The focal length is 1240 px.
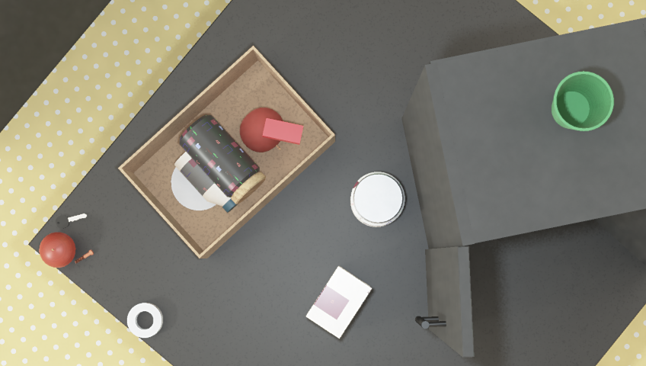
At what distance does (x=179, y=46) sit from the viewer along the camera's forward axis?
280.3 centimetres

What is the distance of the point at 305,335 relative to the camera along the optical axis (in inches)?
83.80

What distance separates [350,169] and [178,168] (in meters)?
0.297

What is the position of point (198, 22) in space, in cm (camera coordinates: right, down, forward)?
(-28.3, -36.4, 280.6)

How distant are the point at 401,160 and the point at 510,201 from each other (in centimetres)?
61.7

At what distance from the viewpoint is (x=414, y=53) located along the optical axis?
215.5 centimetres

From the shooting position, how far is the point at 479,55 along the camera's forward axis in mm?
1549

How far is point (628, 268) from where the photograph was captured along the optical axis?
2127mm

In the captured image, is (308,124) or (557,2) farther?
(557,2)

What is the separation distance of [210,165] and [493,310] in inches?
21.50

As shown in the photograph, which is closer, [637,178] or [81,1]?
[637,178]

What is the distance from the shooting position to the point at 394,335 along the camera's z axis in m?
2.126

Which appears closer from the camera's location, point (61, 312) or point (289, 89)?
point (289, 89)

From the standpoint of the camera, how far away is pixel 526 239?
2.133 metres

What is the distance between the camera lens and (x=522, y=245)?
6.996 feet

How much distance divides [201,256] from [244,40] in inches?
15.76

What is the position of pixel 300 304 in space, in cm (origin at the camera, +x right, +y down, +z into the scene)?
(-3.9, 21.0, 213.2)

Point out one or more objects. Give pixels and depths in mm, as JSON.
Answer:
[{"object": "block", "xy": [283, 131], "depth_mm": 2051}, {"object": "cup", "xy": [582, 101], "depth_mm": 1540}]
